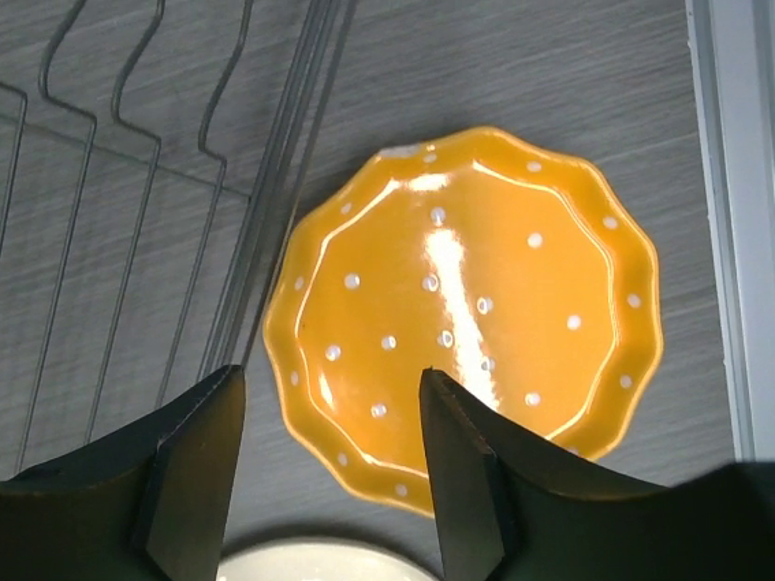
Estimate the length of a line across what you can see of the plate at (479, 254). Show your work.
Physical size ≈ 19.2 cm
Opposite edges: (276, 376), (653, 249)
Size in pixels = √((653 − 276)² + (376 − 249)²) = 398 px
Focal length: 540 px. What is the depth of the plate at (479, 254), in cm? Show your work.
Distance from the camera = focal length × physical size / size in pixels = 540 × 19.2 / 398 = 26.1 cm
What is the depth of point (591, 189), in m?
0.252
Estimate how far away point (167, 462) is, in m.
0.084
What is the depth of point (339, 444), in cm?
28.0
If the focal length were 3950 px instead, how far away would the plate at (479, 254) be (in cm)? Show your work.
Distance from the camera = focal length × physical size / size in pixels = 3950 × 19.2 / 398 = 190.6 cm
